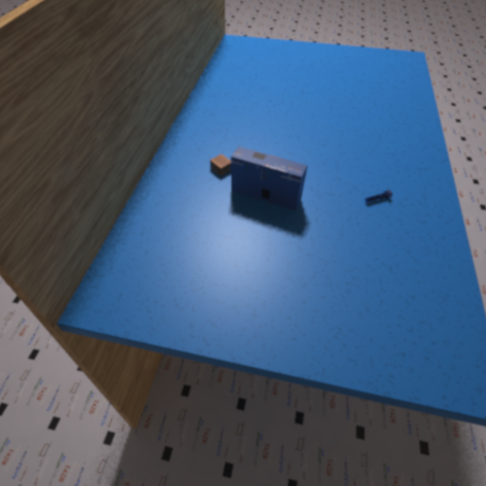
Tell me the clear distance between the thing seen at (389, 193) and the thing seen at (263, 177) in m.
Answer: 0.151
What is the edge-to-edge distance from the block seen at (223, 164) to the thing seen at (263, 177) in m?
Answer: 0.042
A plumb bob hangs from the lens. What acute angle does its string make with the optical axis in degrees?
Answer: 39
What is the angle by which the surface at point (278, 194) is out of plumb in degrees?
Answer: 0
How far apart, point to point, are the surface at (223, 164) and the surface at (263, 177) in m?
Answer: 0.149
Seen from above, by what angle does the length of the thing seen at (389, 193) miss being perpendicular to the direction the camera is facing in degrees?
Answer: 21
